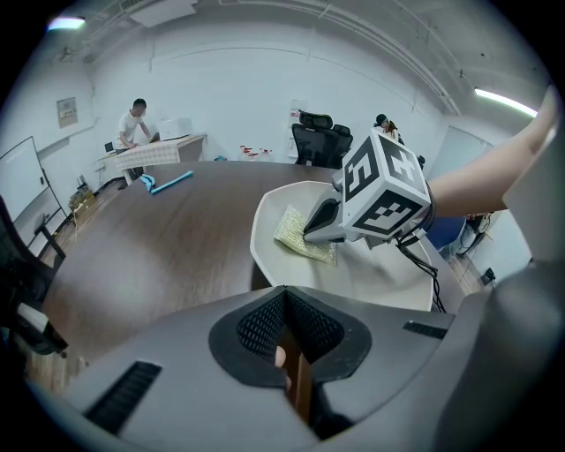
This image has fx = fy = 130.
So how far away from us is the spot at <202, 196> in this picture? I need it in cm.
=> 36.4 cm
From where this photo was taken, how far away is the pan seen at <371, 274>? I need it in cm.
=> 23.4 cm
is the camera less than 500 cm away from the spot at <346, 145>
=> yes
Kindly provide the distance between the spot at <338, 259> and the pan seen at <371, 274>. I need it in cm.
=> 7.6 cm
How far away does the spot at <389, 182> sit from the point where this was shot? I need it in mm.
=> 79 mm
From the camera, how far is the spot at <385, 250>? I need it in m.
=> 0.265 m
